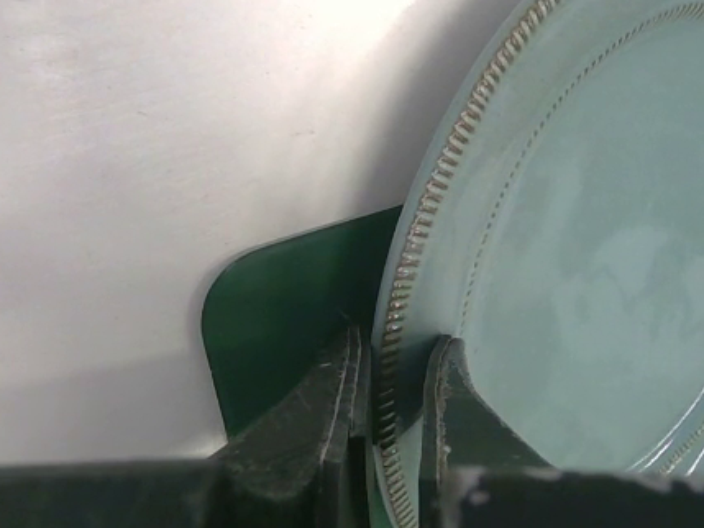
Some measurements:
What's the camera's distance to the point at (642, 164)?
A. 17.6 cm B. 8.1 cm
A

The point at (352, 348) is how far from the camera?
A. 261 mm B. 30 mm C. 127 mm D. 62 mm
C

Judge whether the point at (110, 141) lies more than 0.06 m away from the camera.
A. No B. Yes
B

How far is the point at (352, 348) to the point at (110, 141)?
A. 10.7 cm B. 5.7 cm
B

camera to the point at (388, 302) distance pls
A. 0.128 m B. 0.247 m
A

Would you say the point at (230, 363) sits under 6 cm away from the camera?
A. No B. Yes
A

